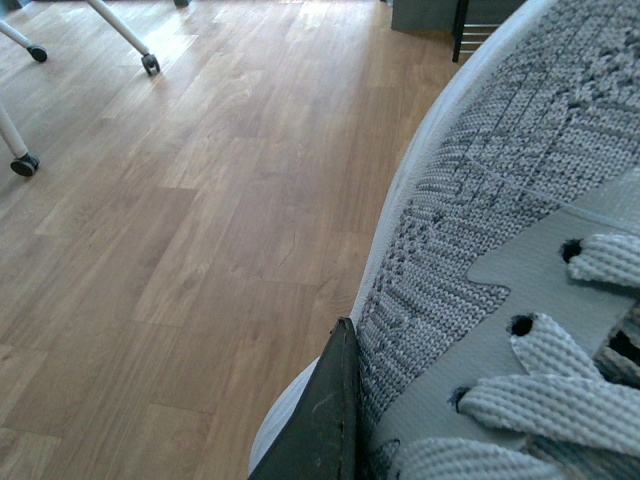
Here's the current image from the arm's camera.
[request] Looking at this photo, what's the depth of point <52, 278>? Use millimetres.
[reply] 742mm.
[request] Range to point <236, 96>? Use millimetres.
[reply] 1089mm.
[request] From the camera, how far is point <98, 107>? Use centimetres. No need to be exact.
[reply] 115cm.
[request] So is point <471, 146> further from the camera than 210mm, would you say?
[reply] No.
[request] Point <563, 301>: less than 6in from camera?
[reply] Yes.
